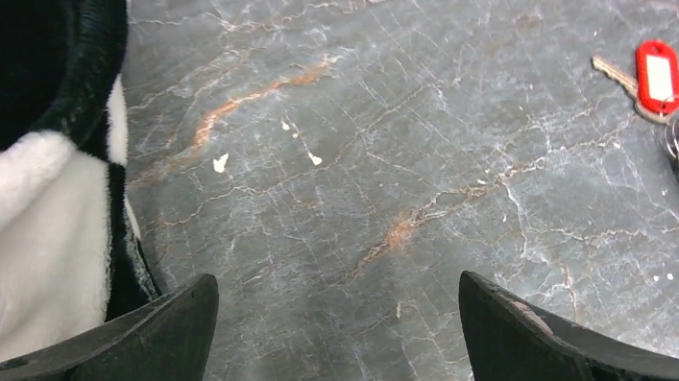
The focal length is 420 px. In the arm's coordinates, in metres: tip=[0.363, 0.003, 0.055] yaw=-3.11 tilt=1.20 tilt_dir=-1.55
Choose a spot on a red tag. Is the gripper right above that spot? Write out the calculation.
Red tag: pixel (657, 59)
Spot straight below the gripper: (336, 301)
Gap right in the image ≈ 0.183 m
Gap up in the image ≈ 0.135 m
Image right, in the arm's axes = (cos(yaw), sin(yaw)) = (cos(-3.11), sin(-3.11)) = (-1.000, -0.032)
Image up, in the arm's axes = (-sin(yaw), cos(yaw)) = (0.032, -1.000)
Move = gap right × image right + gap up × image up = 0.183 × (-1.000, -0.032) + 0.135 × (0.032, -1.000) = (-0.179, -0.141) m
New position = tip + move = (0.363, 0.003) + (-0.179, -0.141) = (0.184, -0.138) m
Length of the move = √((-0.179)² + (-0.141)²) = 0.228 m
Lined up (within 0.02 m)? 0.228 ≥ 0.02, so no
